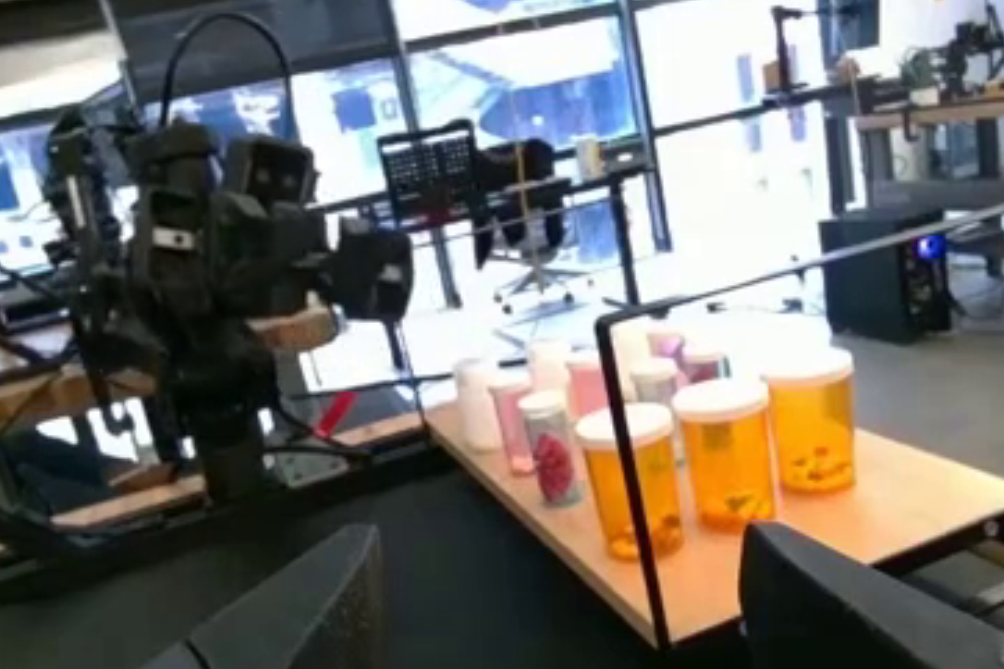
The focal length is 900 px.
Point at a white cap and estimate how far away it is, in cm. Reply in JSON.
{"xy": [714, 401], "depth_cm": 43.1}
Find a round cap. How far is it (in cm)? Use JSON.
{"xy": [814, 367], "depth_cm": 44.2}
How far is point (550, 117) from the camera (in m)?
4.413
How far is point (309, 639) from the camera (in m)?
0.076
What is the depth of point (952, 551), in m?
0.404
